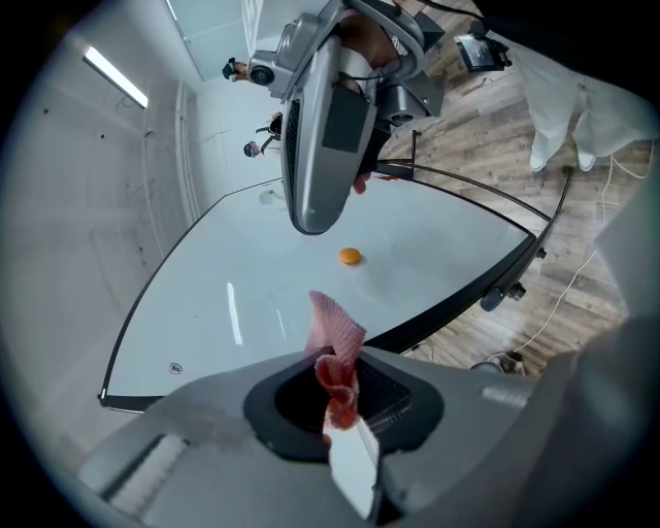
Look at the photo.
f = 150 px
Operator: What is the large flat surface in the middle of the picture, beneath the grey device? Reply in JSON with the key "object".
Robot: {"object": "white table"}
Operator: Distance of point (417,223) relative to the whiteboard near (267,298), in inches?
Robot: Taking depth into account, the whiteboard near (267,298) and point (417,223) are 11.4 inches apart.
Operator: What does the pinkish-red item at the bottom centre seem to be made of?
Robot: It seems to be made of fabric.
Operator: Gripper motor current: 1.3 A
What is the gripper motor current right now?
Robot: The gripper motor current is 1.3 A.
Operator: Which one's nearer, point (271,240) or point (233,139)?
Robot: Point (271,240) and point (233,139) differ in depth, and the closer of them is point (271,240).
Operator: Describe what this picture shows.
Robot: A wide-angle view over a white tabletop with a small orange item on it, a grey handheld device above, a pinkish-red cloth near the gripper at the bottom, and people in the background of a white room with a wood-look floor.
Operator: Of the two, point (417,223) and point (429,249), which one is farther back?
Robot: Between point (417,223) and point (429,249), the more distant from the lens is point (417,223).
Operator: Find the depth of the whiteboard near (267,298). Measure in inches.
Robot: From the viewpoint of this photo, the whiteboard near (267,298) is 7.1 inches away.
